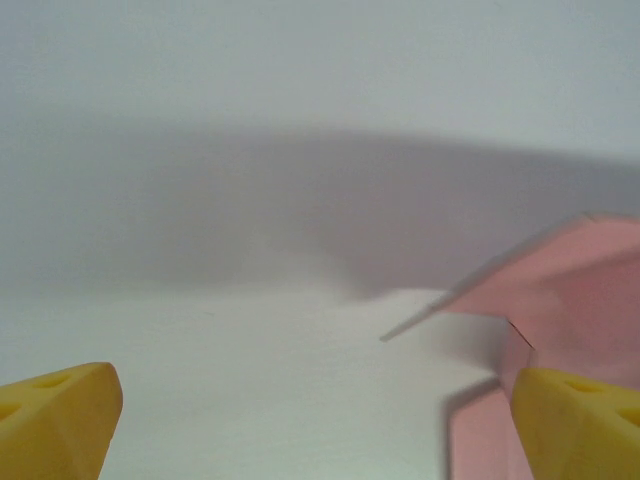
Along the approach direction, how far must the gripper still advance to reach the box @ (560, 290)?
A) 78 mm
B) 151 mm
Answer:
B)
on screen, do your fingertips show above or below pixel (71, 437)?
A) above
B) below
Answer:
A)
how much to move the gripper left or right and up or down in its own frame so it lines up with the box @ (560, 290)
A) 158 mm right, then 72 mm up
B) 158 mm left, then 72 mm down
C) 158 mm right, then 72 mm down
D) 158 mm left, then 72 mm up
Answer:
C)
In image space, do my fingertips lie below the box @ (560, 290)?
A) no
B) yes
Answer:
B)
